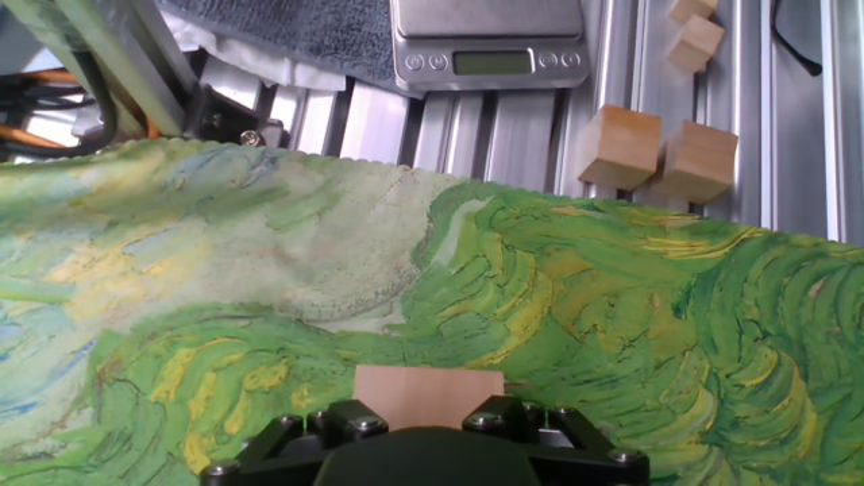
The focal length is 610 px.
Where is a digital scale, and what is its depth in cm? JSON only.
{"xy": [473, 45], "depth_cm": 32.8}
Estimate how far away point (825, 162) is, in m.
0.351
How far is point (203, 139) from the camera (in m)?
0.287
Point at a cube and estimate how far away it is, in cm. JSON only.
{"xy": [699, 38], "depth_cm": 34.4}
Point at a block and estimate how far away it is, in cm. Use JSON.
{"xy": [618, 139], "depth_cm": 30.9}
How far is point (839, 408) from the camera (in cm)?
31.0
